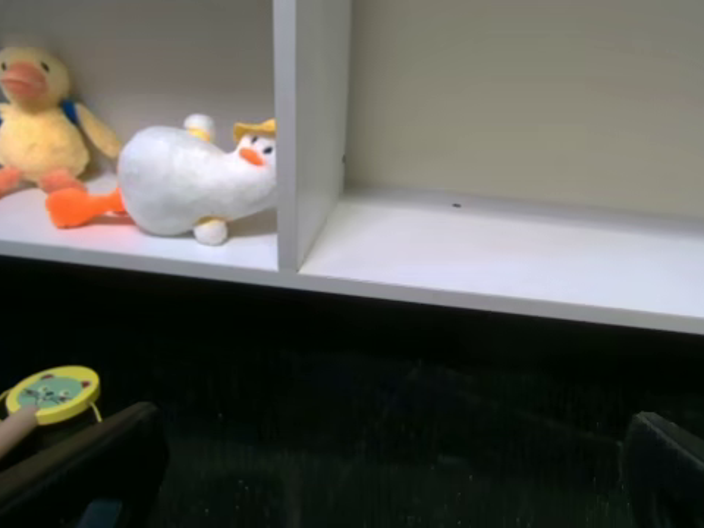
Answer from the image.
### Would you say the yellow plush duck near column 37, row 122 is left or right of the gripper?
Left

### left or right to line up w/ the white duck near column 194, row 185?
Left

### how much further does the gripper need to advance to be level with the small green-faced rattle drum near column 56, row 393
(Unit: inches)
Approx. 4.8 inches

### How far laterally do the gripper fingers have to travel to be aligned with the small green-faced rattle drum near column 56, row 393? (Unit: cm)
Left by 22.2 centimeters

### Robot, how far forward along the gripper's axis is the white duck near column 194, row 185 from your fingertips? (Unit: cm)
Approx. 21.2 centimeters

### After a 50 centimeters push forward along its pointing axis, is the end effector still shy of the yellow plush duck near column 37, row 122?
No

